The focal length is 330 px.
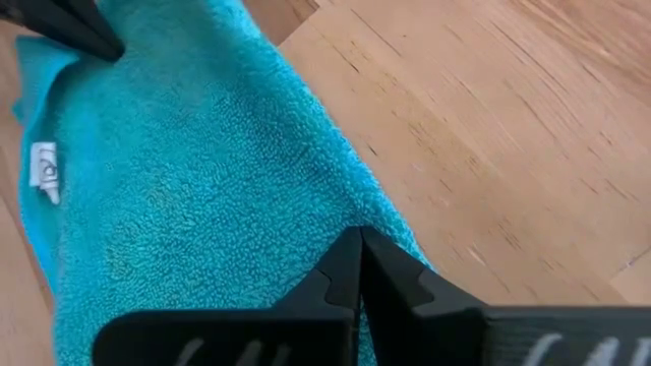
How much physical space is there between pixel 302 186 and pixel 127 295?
8.7 centimetres

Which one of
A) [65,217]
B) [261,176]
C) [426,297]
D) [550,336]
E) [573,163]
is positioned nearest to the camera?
[550,336]

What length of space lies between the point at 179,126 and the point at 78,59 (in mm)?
74

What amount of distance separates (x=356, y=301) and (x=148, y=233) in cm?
10.8

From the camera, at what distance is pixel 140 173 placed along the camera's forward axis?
14.1cm

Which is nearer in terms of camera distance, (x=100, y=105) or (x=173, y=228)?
(x=173, y=228)

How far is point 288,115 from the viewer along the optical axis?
4.87 inches

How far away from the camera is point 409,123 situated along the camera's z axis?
11.5 centimetres

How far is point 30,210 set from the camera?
0.157m

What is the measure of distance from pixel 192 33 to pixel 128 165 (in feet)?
0.213

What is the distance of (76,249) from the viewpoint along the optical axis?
145mm

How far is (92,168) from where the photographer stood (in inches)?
5.92

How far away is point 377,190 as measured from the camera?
0.360 feet

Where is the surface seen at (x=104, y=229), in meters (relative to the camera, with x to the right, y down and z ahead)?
(-0.099, 0.020, 0.142)

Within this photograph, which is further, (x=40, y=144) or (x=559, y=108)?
(x=40, y=144)

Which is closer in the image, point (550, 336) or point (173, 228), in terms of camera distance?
point (550, 336)

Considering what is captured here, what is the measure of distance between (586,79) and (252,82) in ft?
0.376

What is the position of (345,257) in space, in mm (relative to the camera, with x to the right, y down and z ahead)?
(3, 18, 80)

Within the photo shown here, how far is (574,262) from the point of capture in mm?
94

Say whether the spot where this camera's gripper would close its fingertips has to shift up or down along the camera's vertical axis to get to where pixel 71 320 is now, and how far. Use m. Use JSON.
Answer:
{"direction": "down", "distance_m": 0.040}

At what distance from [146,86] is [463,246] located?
148 millimetres

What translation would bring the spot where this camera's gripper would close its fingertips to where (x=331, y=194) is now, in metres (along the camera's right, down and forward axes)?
(-0.011, -0.015, 0.006)

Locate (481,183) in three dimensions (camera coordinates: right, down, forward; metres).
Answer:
(0.048, 0.000, 0.105)

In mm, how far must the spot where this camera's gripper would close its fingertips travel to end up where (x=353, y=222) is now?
7

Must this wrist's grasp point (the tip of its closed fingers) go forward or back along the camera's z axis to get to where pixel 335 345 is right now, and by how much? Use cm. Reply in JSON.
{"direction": "back", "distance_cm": 7.4}

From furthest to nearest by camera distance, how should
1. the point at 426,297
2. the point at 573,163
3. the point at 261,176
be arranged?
the point at 261,176
the point at 573,163
the point at 426,297

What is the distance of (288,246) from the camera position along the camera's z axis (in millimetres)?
116
